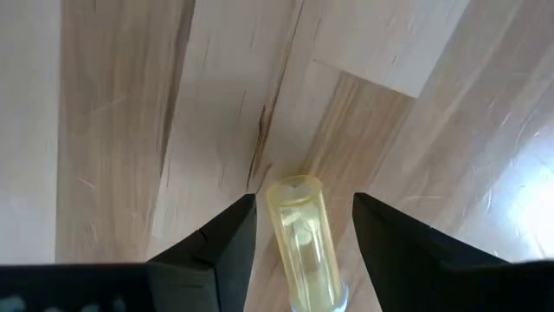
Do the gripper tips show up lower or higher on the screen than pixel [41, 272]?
higher

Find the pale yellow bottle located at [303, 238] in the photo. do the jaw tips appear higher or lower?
higher

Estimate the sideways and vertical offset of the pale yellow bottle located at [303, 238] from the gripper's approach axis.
0.1 cm to the left, 2.2 cm down

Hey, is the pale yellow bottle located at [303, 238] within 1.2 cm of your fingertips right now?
no

